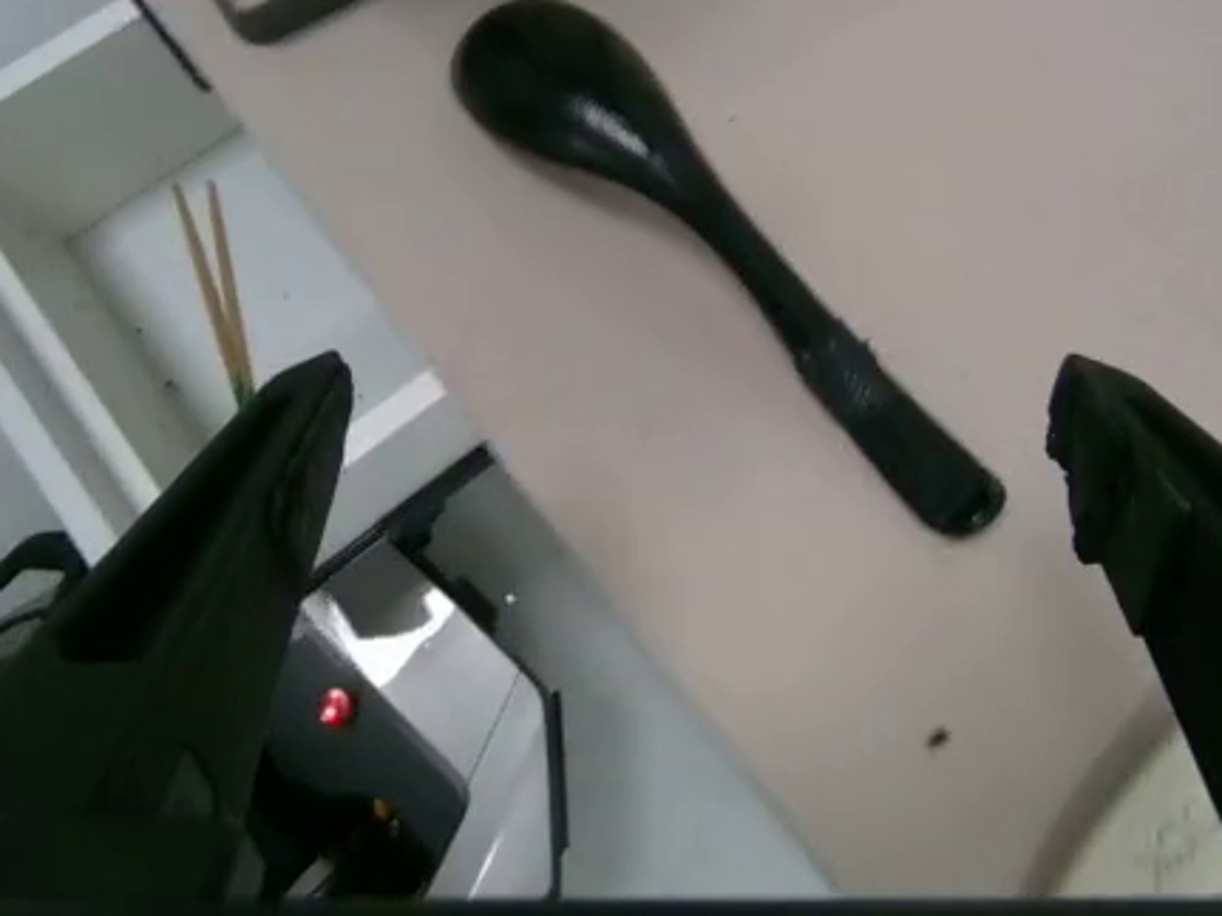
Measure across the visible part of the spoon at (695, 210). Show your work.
Actual size ≈ 15.0 cm
Edge pixels: (480, 17), (1003, 487)
Size in pixels = √((1003 - 480)² + (487 - 17)²) = 703 px
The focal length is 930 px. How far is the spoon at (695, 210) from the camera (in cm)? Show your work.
Depth = focal length × actual size / size in pixels = 930 × 15.0 / 703 = 19.8 cm
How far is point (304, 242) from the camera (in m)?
0.622
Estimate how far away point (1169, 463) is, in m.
0.096
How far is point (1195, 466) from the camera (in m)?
0.096
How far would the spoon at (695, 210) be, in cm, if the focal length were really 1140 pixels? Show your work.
Depth = focal length × actual size / size in pixels = 1140 × 15.0 / 703 = 24.3 cm
